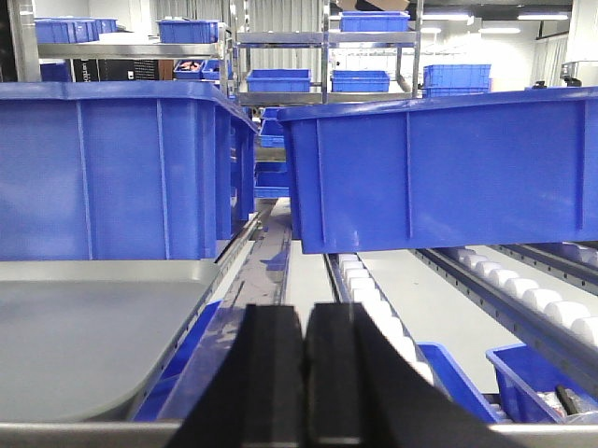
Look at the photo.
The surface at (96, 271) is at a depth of 411 millimeters.
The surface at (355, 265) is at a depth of 486 millimeters.
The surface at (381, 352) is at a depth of 90 millimeters.
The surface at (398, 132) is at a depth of 529 millimeters.
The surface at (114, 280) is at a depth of 406 millimeters.
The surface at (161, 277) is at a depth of 403 millimeters.
